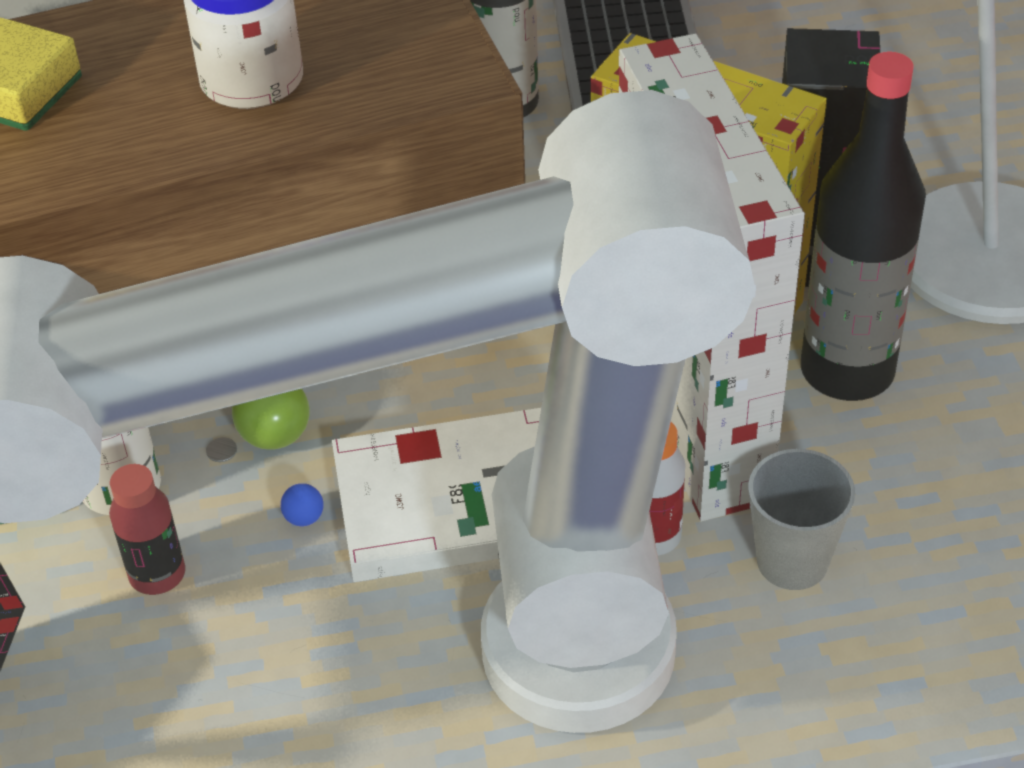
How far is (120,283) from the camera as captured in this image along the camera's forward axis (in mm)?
1397

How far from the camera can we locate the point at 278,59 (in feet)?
4.512

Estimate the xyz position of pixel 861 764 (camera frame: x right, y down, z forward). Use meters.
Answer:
(0.235, 0.255, 1.271)

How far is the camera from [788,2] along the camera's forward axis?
1850 mm

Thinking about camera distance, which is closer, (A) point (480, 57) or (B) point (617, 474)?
(B) point (617, 474)

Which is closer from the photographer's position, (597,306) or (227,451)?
(597,306)

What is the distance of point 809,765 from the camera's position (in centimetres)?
127.2

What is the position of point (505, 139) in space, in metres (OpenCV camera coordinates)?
(-0.005, -0.184, 1.426)

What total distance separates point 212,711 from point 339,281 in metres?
0.422

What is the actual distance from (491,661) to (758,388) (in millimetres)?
265

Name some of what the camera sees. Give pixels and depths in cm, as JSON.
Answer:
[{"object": "coin", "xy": [221, 449], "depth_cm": 147.7}, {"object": "cup", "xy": [799, 503], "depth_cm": 138.1}]

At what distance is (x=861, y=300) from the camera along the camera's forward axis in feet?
4.631

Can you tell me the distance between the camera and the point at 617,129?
1.025m

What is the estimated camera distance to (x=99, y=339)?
1037mm

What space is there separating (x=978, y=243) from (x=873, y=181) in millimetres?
277

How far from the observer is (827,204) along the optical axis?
1373mm

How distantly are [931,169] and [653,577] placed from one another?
24.96 inches
